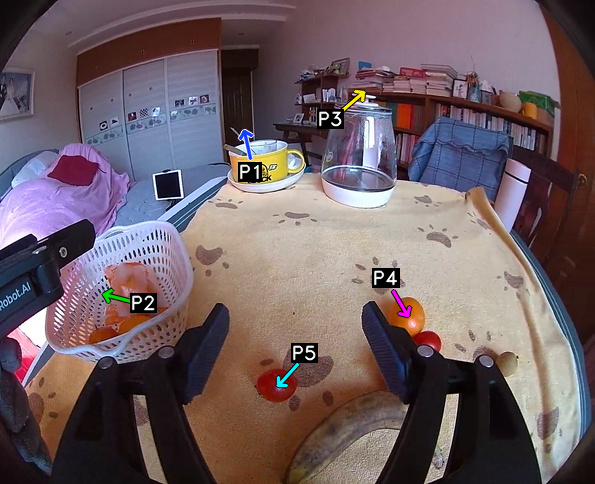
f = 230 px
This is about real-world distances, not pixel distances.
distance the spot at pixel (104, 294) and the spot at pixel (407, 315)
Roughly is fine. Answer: 0.35 m
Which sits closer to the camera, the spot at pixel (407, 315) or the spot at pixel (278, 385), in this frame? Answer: the spot at pixel (278, 385)
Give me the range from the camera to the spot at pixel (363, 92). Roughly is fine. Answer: 1.47 m
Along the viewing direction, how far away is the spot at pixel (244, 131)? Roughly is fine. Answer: 4.87 m
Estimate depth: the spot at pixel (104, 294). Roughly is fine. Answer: 0.21 m
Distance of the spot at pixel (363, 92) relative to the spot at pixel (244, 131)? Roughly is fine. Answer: 4.10 m
